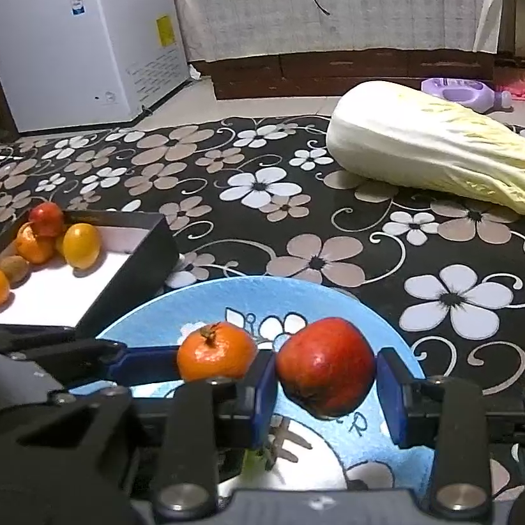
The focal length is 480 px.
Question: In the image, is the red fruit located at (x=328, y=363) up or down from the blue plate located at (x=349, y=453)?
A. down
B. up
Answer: B

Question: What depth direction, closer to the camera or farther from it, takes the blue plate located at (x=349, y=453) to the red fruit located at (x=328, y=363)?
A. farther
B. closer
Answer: B

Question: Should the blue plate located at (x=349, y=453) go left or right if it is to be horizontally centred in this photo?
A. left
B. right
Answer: A

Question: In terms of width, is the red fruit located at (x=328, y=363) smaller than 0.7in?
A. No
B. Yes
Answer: A

